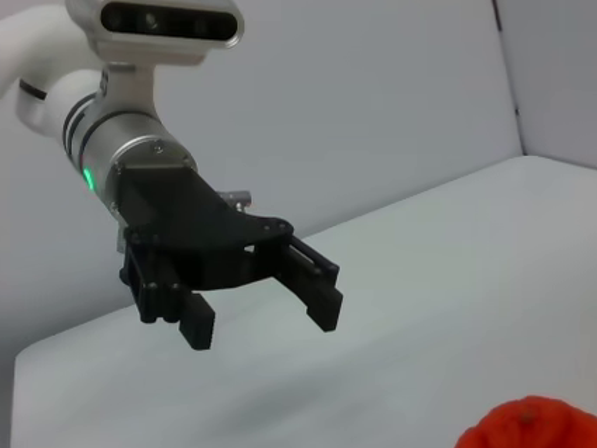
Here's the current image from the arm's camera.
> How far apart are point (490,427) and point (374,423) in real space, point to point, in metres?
about 0.164 m
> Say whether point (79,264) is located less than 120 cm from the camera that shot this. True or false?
true
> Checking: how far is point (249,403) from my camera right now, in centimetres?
about 60.5 cm
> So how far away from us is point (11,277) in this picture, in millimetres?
about 848 mm
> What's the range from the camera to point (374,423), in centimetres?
about 53.3 cm
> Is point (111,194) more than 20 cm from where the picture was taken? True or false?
true
